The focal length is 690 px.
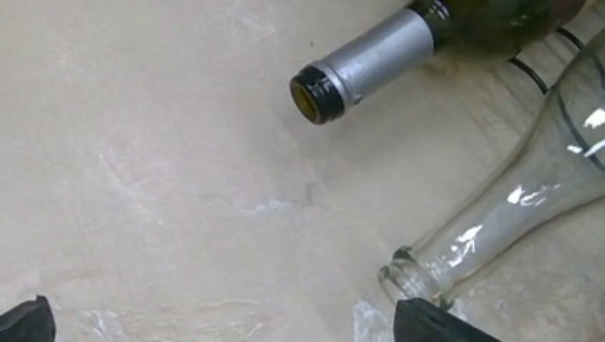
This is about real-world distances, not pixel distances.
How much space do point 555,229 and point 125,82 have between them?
0.24m

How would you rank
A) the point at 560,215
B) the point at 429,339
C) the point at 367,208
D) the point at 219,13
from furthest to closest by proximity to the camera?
the point at 219,13, the point at 367,208, the point at 560,215, the point at 429,339

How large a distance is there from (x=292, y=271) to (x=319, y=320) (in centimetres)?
2.7

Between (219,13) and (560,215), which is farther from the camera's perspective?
(219,13)

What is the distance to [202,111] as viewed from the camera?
1.234 ft

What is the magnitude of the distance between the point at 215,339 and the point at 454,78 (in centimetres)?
19.6

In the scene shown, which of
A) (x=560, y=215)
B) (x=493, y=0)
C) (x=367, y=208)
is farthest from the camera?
(x=367, y=208)

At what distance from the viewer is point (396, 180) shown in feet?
1.22

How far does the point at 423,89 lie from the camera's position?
393mm

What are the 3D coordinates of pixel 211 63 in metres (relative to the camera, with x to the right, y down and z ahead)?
(-0.052, -0.061, 0.387)

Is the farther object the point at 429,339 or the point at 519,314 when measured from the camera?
the point at 519,314

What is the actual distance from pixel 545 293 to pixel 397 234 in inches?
3.08

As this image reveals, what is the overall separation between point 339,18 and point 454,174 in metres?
0.11

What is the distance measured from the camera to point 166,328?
33.4 centimetres

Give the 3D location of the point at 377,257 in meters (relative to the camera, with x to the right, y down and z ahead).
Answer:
(0.037, 0.044, 0.356)

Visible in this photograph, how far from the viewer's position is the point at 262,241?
1.158ft

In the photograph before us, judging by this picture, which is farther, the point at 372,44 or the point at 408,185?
the point at 408,185

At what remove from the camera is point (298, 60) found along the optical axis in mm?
392

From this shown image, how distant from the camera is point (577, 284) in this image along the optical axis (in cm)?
36.1

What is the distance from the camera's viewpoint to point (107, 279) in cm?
33.9

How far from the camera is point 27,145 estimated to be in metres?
0.36

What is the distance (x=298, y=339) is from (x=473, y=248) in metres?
0.10

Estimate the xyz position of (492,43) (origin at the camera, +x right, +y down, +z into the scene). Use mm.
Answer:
(92, -63, 344)
